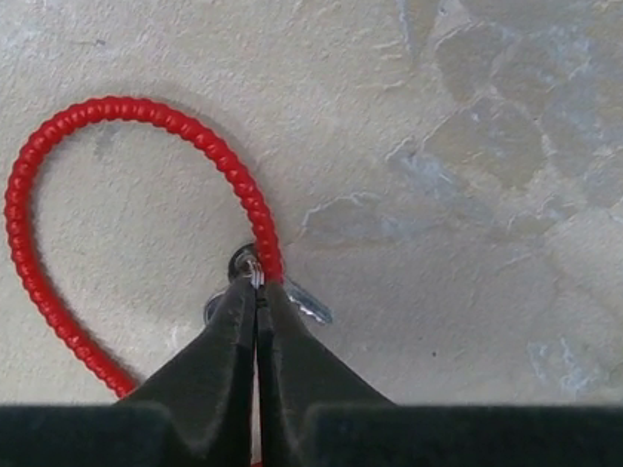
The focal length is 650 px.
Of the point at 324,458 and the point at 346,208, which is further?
the point at 346,208

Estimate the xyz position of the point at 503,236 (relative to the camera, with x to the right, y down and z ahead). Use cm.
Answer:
(4.9, 0.1, 17.1)

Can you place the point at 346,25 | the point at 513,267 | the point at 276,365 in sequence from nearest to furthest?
the point at 276,365 → the point at 346,25 → the point at 513,267

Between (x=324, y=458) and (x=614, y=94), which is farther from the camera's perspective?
(x=614, y=94)

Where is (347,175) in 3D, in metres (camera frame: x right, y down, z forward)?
(0.008, -0.014, 0.159)

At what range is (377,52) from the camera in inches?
5.93

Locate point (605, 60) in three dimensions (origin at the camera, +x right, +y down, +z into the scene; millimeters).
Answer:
(71, -42, 160)

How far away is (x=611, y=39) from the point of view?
0.520ft

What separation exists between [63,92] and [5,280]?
0.161ft

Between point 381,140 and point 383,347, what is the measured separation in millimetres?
57

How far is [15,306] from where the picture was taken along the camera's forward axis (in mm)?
156

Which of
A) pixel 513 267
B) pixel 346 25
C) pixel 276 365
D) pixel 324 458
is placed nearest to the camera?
pixel 324 458

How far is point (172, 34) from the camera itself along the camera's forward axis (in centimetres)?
14.2

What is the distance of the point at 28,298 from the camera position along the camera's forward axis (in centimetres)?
15.6

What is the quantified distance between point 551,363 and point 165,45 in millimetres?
134

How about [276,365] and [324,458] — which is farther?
[276,365]

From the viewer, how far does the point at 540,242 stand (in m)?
0.173

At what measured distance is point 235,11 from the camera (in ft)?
0.467

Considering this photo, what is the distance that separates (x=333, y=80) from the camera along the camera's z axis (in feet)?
0.495

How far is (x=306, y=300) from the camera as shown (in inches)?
6.56

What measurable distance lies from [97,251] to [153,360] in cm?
3.3

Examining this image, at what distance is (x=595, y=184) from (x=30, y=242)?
14.2 centimetres

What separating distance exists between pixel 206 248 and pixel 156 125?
0.033 metres
